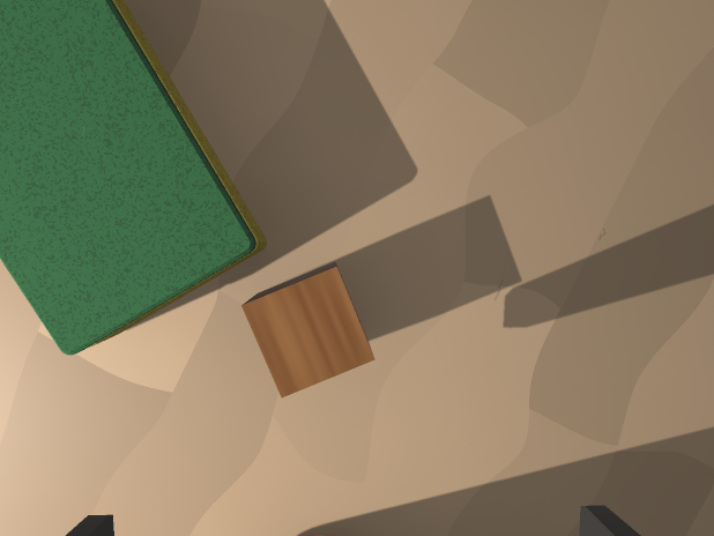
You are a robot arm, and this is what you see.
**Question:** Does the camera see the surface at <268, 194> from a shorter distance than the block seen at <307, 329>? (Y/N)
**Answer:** N.

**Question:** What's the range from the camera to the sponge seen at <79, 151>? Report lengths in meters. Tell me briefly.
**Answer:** Estimated at 0.132 m.

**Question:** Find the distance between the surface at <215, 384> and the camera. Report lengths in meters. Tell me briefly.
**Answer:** Estimated at 0.169 m.

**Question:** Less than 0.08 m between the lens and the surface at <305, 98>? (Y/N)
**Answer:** N.

